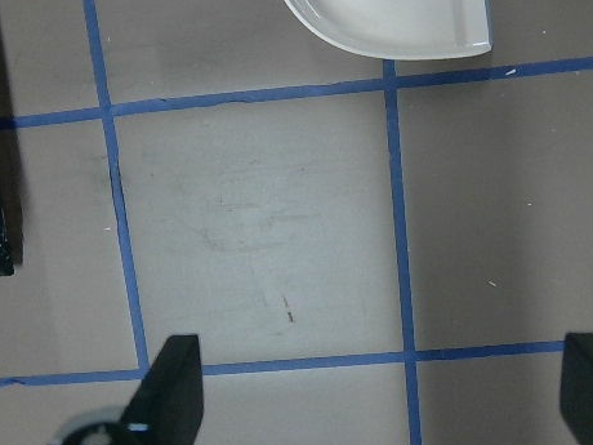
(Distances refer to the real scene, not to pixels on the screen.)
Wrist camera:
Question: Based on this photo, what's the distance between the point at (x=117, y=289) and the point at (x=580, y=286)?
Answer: Around 40.1 cm.

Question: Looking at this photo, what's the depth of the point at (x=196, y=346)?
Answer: Estimated at 14.2 cm.

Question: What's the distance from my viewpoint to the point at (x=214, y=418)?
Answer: About 56.3 cm from the camera.

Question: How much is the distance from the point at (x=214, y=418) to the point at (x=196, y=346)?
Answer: Just about 45.0 cm.

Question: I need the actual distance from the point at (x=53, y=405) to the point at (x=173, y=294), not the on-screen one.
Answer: Estimated: 16.0 cm.

